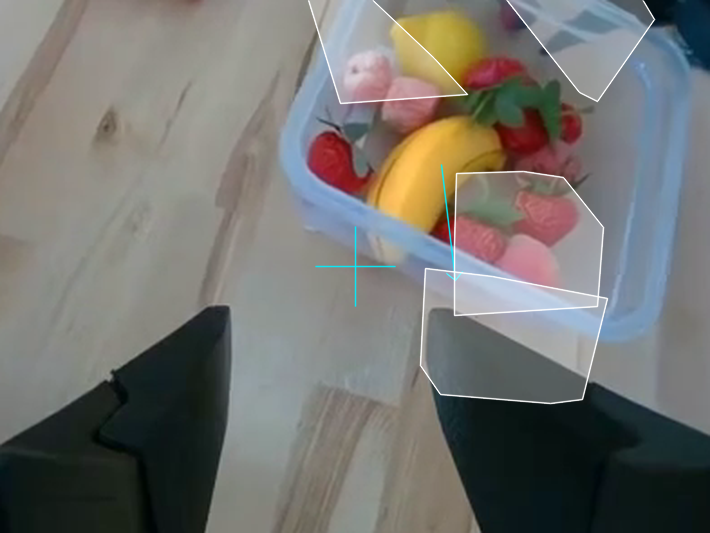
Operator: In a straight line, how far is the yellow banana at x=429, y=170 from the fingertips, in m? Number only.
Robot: 0.181
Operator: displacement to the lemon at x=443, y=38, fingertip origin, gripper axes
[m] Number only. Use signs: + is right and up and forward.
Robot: [+0.073, +0.045, +0.215]
